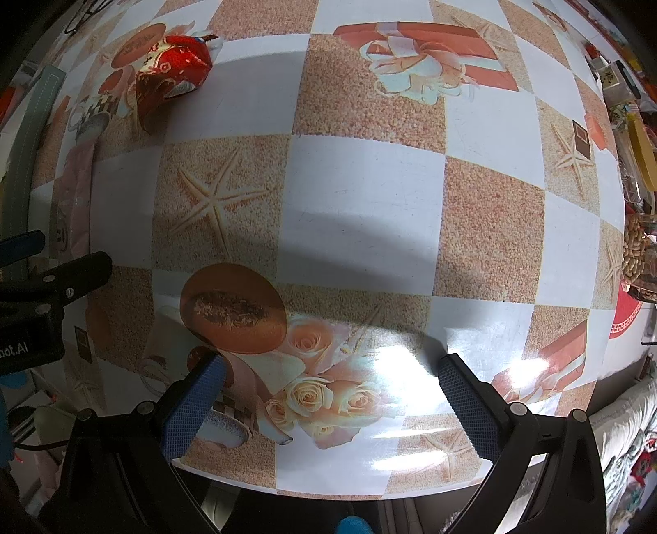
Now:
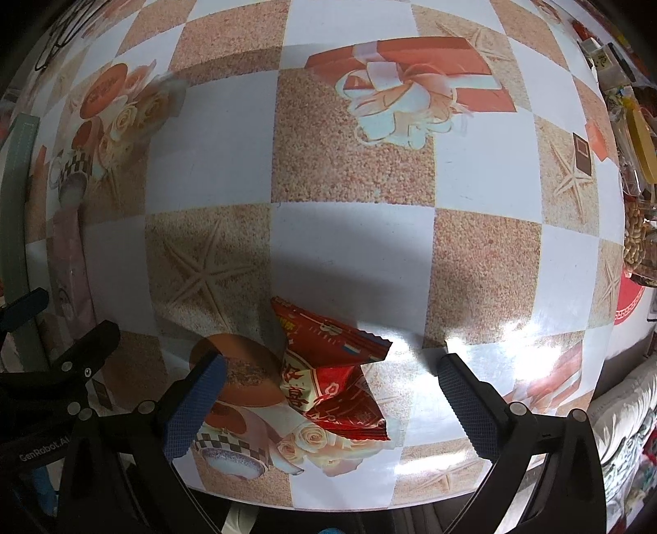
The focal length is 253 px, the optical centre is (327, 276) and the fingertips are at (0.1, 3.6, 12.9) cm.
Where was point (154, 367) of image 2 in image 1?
[141, 306]
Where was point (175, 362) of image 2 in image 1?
[165, 300]
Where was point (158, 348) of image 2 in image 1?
[149, 283]
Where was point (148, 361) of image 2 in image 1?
[136, 299]
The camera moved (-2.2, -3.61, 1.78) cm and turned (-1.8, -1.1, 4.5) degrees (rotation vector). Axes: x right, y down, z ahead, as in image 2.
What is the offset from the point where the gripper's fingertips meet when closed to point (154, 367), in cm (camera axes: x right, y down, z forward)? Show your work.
In image 1: (141, 306)
Lens distortion: too large to triangulate
Depth by eye ≈ 11.3 cm
Right of the camera ≈ -10.0 cm
Down from the camera ≈ 5.2 cm
Offset = (right, down, depth) − fingertips = (-10.0, 5.2, 11.3) − (0.1, 3.6, 12.9) = (-10.1, 1.6, -1.6) cm
Between the fingers? no
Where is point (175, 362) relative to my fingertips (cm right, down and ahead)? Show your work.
In image 1: (165, 300)
Lens distortion: too large to triangulate
Depth by eye ≈ 11.1 cm
Right of the camera ≈ -8.1 cm
Down from the camera ≈ 4.6 cm
Offset = (right, down, depth) − fingertips = (-8.1, 4.6, 11.1) − (0.1, 3.6, 12.9) = (-8.2, 1.0, -1.8) cm
Between the fingers? no
